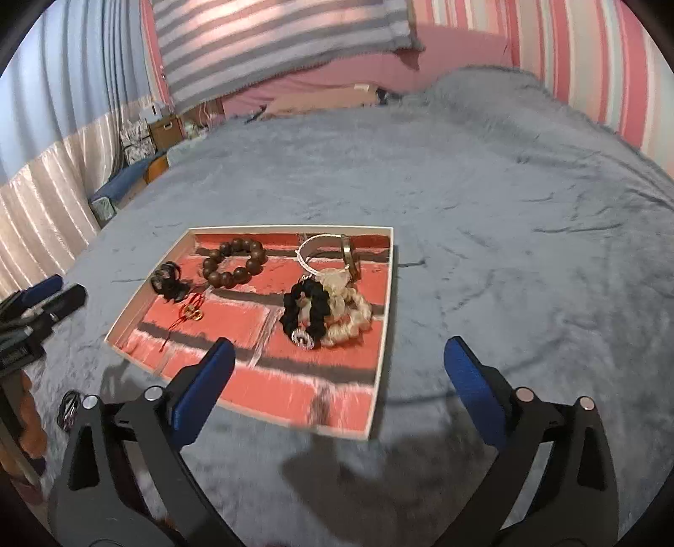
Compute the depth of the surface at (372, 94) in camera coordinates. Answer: Depth: 1240mm.
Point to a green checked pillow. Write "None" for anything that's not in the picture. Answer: None
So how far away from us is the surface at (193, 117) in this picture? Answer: It's 1543mm away.
